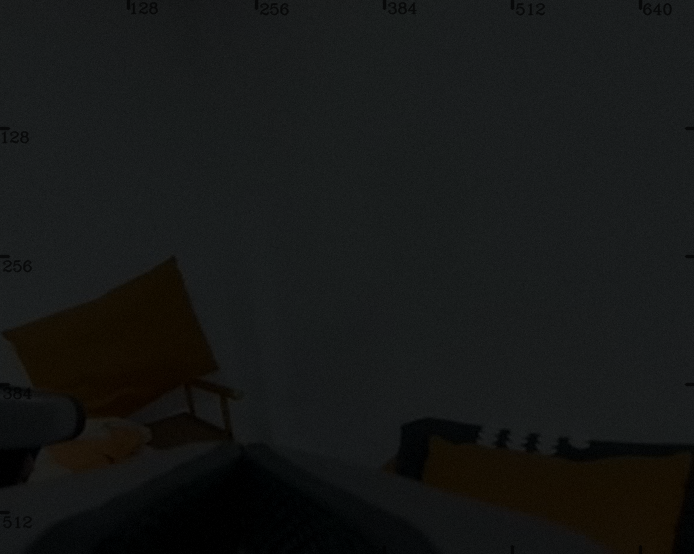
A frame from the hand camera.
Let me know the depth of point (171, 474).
8.1 centimeters
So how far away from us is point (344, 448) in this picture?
114.7 centimeters
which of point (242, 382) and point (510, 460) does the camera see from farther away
point (242, 382)
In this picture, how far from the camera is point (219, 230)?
127.1 centimeters
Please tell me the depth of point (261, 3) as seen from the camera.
111.0 centimeters
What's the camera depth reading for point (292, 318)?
121.7 centimeters
